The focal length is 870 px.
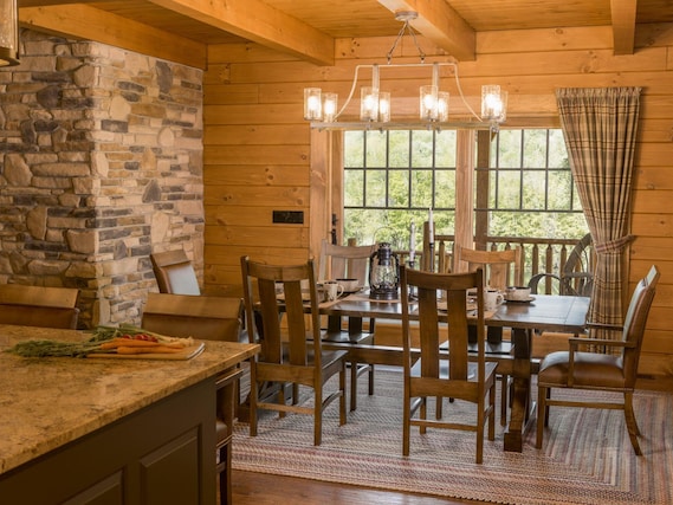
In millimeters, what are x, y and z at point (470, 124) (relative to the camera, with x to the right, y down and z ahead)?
(756, -723, 4918)

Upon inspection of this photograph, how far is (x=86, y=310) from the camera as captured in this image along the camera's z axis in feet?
18.8

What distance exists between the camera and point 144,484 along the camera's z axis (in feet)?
7.81

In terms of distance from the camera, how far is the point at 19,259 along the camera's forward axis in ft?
19.4

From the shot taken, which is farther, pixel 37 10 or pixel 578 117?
pixel 578 117

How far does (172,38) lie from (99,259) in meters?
1.84

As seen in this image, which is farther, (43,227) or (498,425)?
(43,227)

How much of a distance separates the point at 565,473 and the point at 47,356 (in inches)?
99.9

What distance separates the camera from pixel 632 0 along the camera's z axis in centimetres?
434

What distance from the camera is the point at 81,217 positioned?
18.7ft

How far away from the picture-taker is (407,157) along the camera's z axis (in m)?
6.75

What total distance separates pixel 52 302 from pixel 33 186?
266 cm

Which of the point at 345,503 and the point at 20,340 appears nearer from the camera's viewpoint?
the point at 20,340

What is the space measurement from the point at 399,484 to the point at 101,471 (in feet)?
6.73

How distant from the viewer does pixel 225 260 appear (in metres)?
7.11

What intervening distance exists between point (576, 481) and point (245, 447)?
5.39 feet

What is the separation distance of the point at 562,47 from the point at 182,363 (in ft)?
14.3

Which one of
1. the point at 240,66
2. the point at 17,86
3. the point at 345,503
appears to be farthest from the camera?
the point at 240,66

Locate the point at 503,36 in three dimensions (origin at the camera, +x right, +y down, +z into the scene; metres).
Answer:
(1.19, -1.54, 6.20)

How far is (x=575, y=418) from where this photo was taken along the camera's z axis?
5.04 meters

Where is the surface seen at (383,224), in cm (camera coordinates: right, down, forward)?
(37, -22, 689)

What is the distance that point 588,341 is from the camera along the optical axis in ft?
13.6

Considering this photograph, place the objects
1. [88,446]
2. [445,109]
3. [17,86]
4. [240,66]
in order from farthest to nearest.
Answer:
[240,66], [17,86], [445,109], [88,446]
